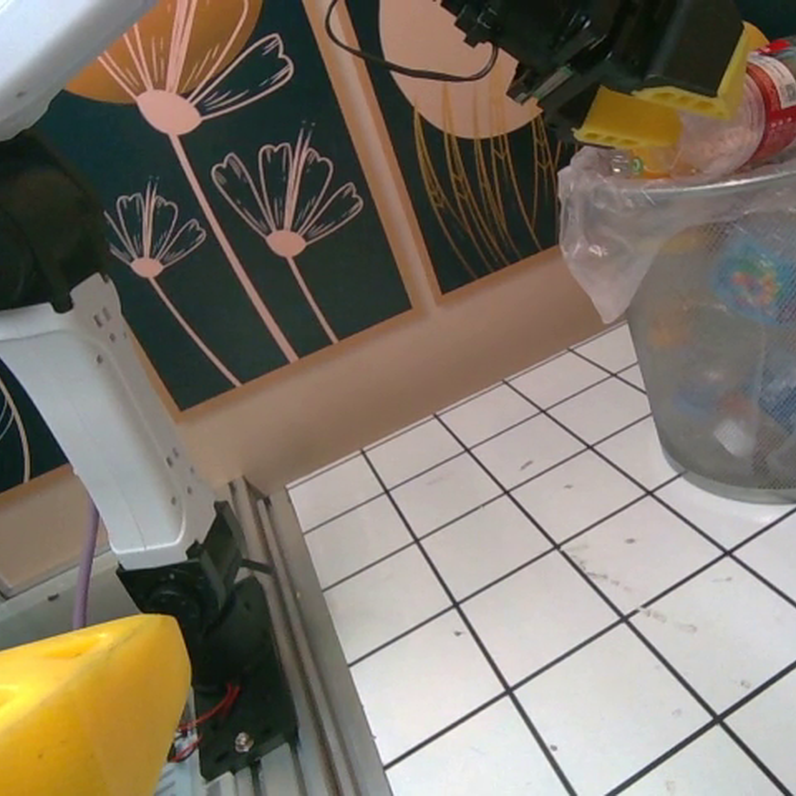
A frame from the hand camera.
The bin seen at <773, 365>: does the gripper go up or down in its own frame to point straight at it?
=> Down.
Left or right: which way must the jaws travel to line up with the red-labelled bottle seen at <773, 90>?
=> Right.
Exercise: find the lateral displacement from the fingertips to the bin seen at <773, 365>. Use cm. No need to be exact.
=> Right by 20 cm.
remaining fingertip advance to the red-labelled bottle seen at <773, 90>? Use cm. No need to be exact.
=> 37 cm.
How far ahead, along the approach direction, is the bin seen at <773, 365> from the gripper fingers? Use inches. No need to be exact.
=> 14 in.
